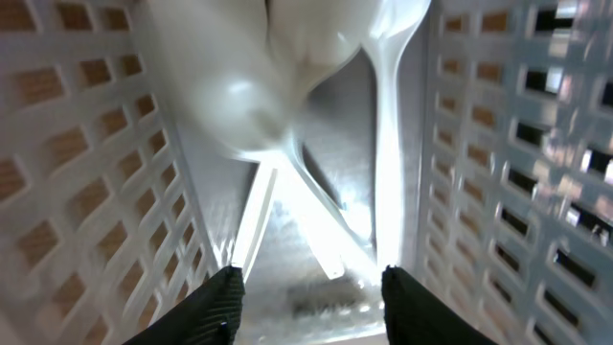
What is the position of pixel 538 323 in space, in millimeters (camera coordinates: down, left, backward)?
(53, -81, -109)

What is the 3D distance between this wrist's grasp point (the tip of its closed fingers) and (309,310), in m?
0.09

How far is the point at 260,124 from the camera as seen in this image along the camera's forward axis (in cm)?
12.9

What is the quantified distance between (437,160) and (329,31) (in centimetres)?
7.4

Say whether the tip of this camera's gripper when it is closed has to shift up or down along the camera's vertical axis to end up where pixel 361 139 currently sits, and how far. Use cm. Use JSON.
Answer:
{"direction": "up", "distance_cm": 4.8}

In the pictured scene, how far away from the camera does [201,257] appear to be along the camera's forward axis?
154 millimetres

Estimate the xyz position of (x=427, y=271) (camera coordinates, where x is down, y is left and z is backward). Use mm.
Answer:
(55, -66, -172)

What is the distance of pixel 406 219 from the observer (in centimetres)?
15.6

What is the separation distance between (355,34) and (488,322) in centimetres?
13.5

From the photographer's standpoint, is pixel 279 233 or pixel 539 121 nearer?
pixel 539 121

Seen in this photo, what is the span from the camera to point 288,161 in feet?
0.45

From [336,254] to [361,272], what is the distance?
0.064 feet

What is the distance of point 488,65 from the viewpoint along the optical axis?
0.11 metres

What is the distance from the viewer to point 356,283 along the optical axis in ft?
0.56

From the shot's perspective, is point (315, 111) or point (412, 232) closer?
point (315, 111)

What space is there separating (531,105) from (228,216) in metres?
0.13

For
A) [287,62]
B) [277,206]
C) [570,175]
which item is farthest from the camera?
[277,206]

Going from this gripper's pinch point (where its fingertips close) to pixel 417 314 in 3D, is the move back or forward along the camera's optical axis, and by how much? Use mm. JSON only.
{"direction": "back", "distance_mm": 28}

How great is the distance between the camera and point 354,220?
0.15 m

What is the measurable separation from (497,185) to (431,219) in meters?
0.04

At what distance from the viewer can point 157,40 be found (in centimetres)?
11.5

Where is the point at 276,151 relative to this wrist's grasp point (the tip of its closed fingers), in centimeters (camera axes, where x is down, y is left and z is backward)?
(-4.3, 1.3, -4.0)

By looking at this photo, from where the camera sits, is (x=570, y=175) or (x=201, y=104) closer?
(x=570, y=175)

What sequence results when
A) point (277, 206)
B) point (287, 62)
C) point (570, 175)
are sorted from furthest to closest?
point (277, 206) → point (287, 62) → point (570, 175)

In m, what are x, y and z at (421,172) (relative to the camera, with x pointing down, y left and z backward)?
(0.000, -0.052, -0.144)

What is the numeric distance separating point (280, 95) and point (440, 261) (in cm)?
12.0

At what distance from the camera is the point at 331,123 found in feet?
0.43
